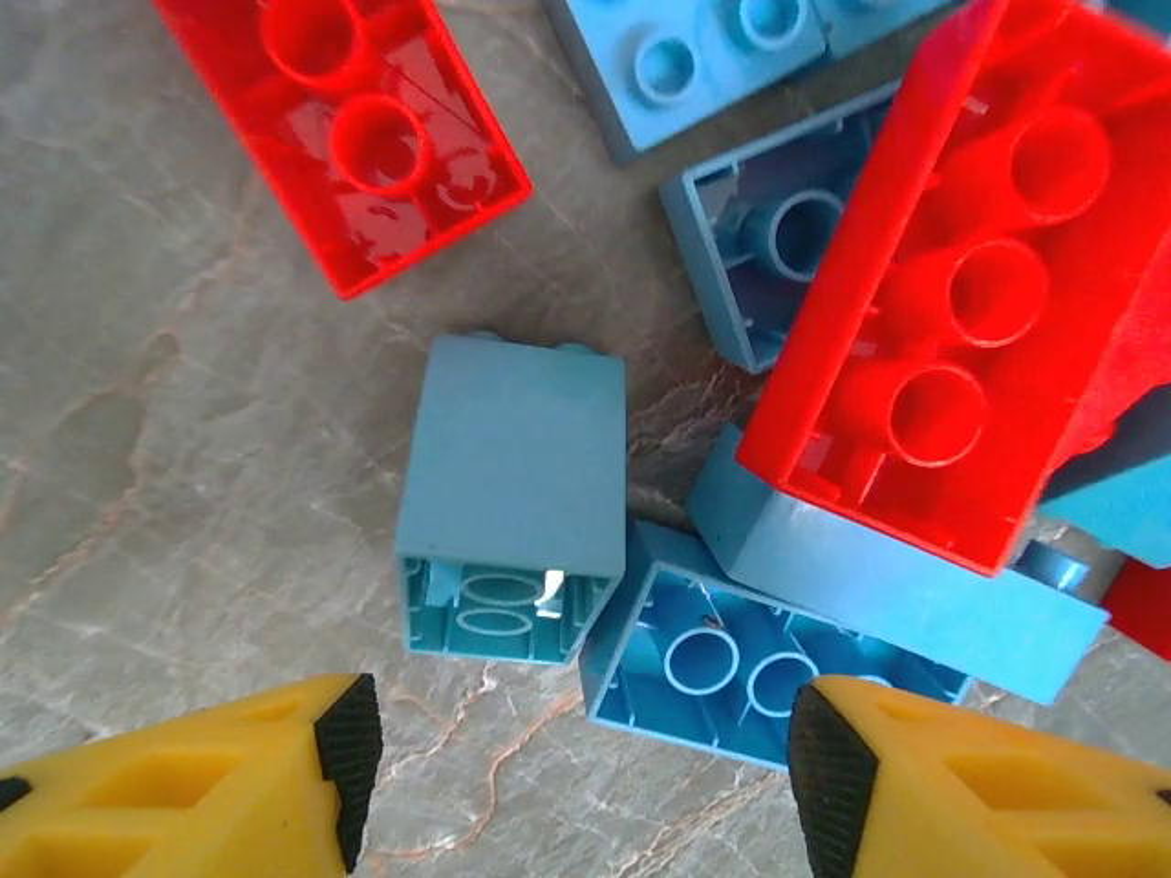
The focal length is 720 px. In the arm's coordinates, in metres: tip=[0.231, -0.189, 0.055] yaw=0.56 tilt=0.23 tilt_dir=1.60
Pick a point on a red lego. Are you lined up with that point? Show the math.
Red lego: pixel (352, 99)
Spot straight below the gripper: (568, 616)
Error right in the picture ~ -0.027 m
Error up in the picture ~ 0.078 m
Picture right, in the arm's axes = (cos(yaw), sin(yaw)) = (cos(0.56), sin(0.56)) = (0.847, 0.531)
Picture up, in the arm's axes = (-sin(yaw), cos(yaw)) = (-0.531, 0.847)
Move = error right * picture right + error up * picture up = -0.027 * (0.847, 0.531) + 0.078 * (-0.531, 0.847) = (-0.064, 0.052) m
Target = tip + move = (0.231, -0.189) + (-0.064, 0.052) = (0.167, -0.137) m
Distance to move = sqrt((-0.064)**2 + 0.052**2) = 0.082 m
Lined up (within 0.02 m)? 0.082 >= 0.02, so no
